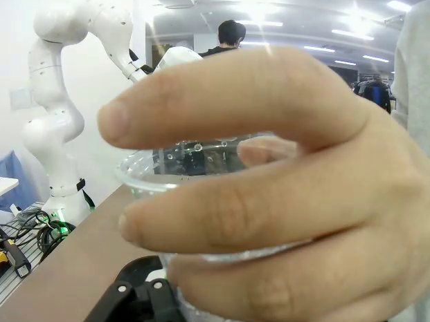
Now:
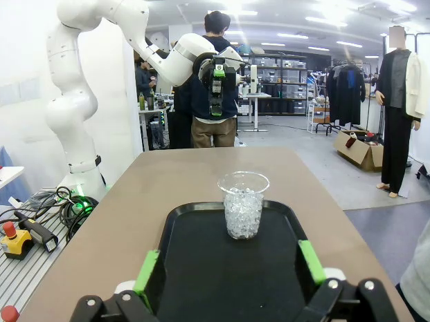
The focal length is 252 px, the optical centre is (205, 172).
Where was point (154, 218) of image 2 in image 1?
[109, 269]
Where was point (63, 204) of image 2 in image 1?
[41, 229]
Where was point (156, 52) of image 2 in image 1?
[141, 68]
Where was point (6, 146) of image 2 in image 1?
[16, 150]
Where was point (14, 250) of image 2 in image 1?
out of view
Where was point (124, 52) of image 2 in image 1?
hidden
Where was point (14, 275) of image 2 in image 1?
out of view
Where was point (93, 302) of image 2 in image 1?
on the gripper
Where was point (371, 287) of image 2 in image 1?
on the gripper
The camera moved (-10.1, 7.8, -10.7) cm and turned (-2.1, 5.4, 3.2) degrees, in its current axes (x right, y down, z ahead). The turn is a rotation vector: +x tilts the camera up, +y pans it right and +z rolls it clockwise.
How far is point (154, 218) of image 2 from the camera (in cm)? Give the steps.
Same point in image 1: (109, 269)
Lens distortion: too large to triangulate
Estimated depth ~ 51.8 cm
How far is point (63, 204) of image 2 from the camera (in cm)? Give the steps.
Same point in image 1: (41, 229)
Lens distortion: too large to triangulate
Estimated depth ~ 72.5 cm
